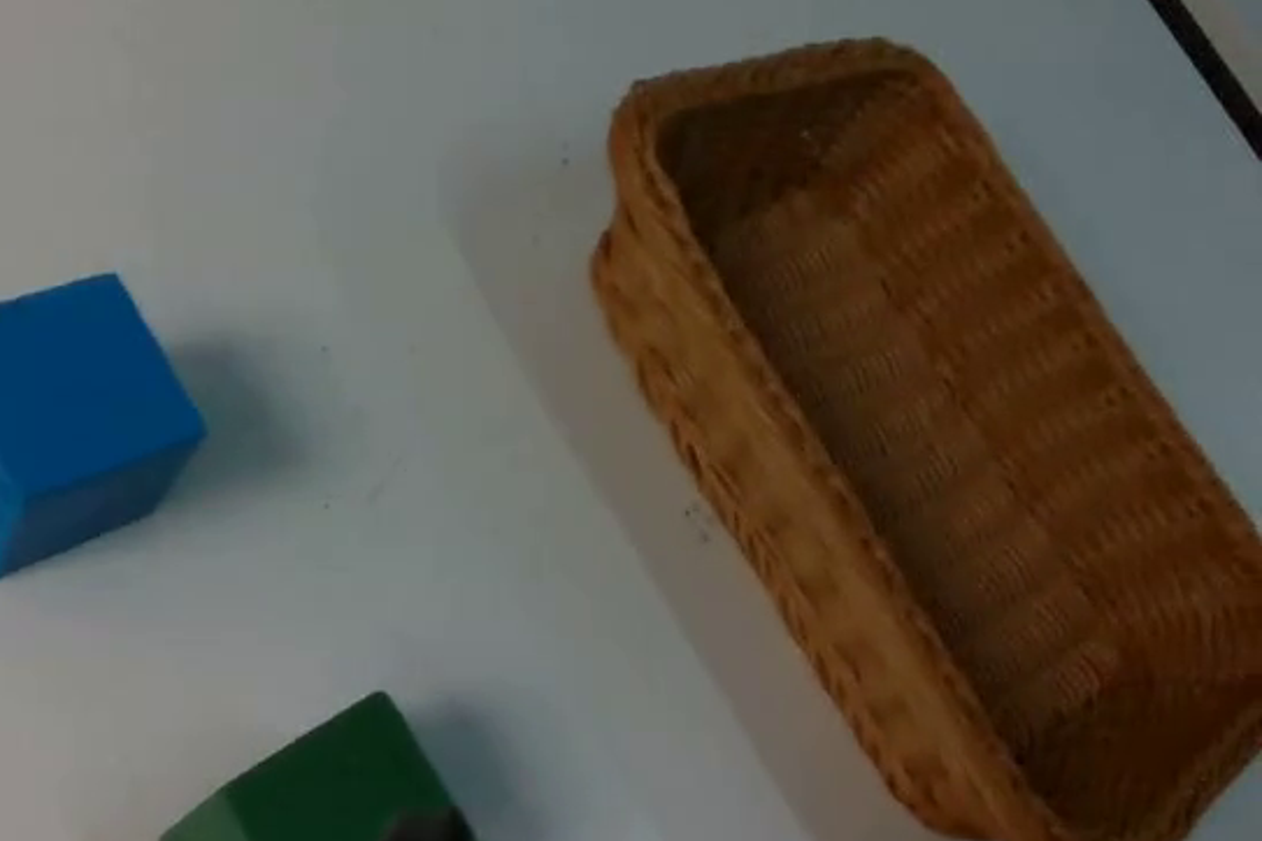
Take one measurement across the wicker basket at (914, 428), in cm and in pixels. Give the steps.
Actual size ≈ 29.8 cm
Edges: (681, 73), (1187, 832)
Size in pixels = √((1187 − 681)² + (832 − 73)²) = 912 px
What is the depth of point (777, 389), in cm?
43.9
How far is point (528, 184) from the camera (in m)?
0.530
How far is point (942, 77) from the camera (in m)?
0.560
